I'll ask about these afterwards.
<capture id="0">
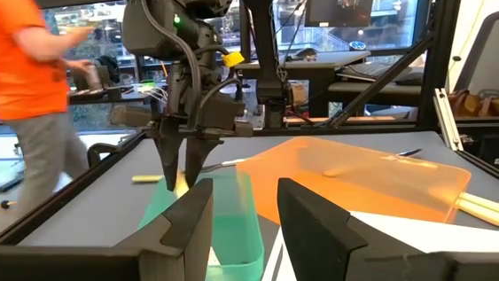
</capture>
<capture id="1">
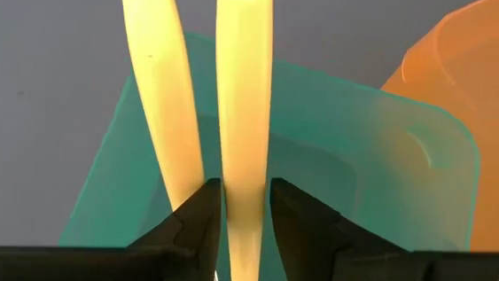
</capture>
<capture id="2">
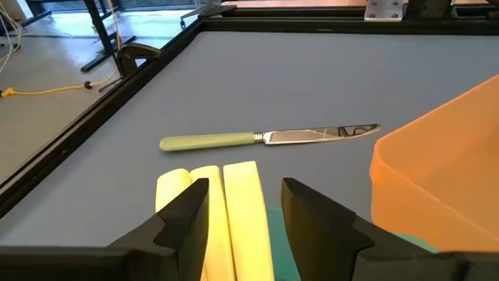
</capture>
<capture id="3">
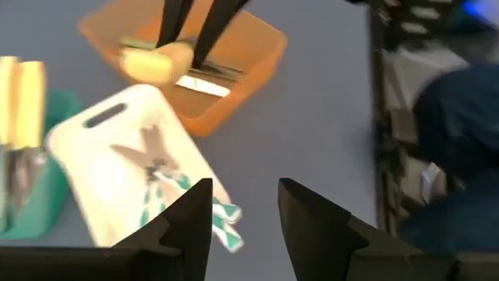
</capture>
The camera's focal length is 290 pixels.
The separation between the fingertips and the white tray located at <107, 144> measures 0.293m.
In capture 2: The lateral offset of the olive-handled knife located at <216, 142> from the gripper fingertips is 0.013m to the left.
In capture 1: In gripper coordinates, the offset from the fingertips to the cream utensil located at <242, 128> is 0.003m to the left, 0.031m up and 0.019m back.
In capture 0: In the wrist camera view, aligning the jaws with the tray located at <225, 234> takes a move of 0.002m to the left and 0.190m down.
